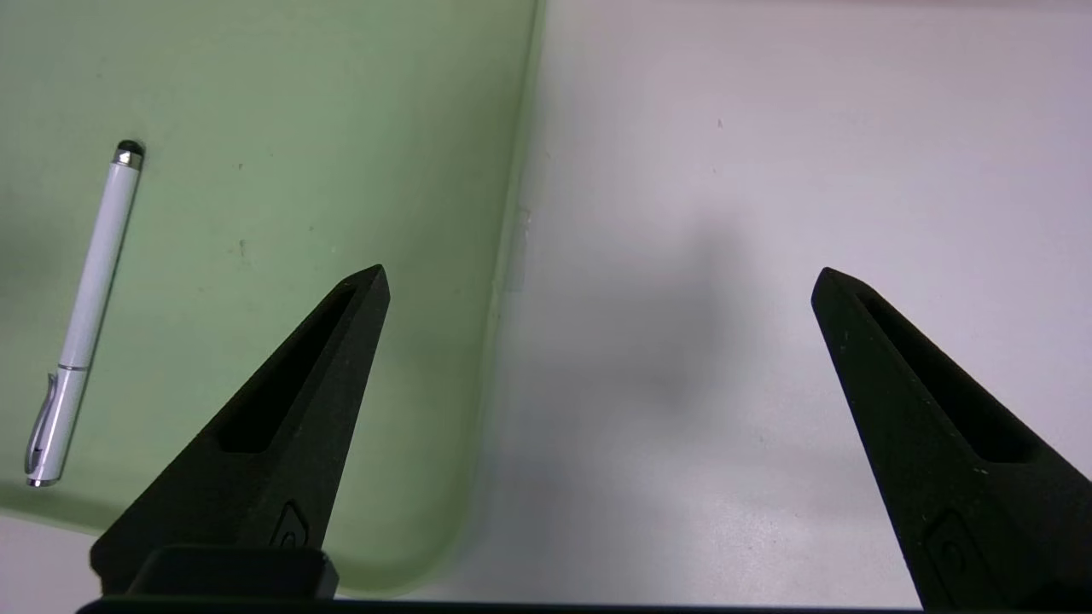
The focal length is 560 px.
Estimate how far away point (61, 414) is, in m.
0.213
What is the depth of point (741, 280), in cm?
19.3
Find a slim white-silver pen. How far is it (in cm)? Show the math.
Location: (51, 436)
Opposite edges: (37, 486), (130, 140)
Apparent span = sqrt((130 - 37)^2 + (486 - 140)^2) = 358 px
Physical span ≈ 14.0 cm
Distance = focal length * physical span / apparent span = 560 * 14.0 / 358 = 21.9 cm
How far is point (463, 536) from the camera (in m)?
0.199
